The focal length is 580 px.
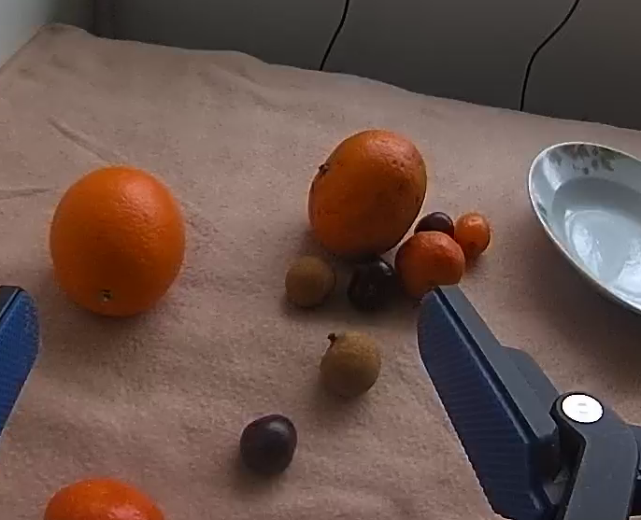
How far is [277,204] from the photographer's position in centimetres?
34.0

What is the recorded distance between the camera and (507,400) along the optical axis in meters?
0.087

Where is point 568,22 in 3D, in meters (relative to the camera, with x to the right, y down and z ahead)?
(0.288, -0.247, 0.564)

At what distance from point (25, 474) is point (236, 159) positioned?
0.233m

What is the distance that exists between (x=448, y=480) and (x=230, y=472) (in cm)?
9.2

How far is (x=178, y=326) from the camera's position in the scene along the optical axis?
262 mm

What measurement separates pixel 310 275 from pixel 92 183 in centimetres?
11.2

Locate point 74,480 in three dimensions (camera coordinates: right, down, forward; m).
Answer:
(-0.090, 0.090, 0.198)

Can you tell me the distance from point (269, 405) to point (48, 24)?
1.260ft

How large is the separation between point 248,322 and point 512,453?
201mm

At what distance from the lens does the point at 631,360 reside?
300mm

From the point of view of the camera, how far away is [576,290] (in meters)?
0.336

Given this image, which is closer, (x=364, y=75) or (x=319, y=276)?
(x=319, y=276)

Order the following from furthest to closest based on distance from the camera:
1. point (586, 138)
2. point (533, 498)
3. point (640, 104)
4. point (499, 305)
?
point (640, 104) → point (586, 138) → point (499, 305) → point (533, 498)

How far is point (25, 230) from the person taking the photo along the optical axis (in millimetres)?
278

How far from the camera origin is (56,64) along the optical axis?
0.387 m

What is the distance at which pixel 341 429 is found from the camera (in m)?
0.244

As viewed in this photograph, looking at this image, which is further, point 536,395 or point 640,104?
point 640,104

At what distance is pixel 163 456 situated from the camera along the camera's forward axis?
216 millimetres

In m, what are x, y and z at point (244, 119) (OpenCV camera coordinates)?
(-0.053, -0.098, 0.389)

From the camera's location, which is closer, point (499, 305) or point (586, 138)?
point (499, 305)

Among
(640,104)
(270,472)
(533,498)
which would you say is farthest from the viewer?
(640,104)

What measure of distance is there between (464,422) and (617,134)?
0.499m
